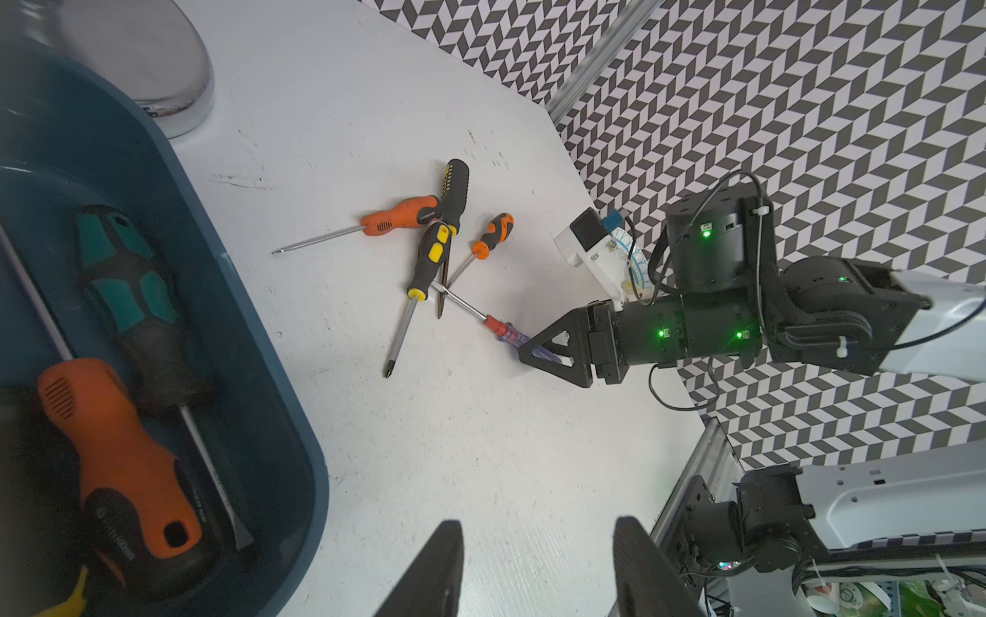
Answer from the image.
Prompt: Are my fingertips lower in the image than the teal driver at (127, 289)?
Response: yes

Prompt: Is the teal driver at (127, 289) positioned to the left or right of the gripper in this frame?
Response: left

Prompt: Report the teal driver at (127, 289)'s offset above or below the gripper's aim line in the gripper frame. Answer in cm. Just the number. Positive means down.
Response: -3.2

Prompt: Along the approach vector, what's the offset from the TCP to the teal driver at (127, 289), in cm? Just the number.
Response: 8.7

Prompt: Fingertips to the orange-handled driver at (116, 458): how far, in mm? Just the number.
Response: 167

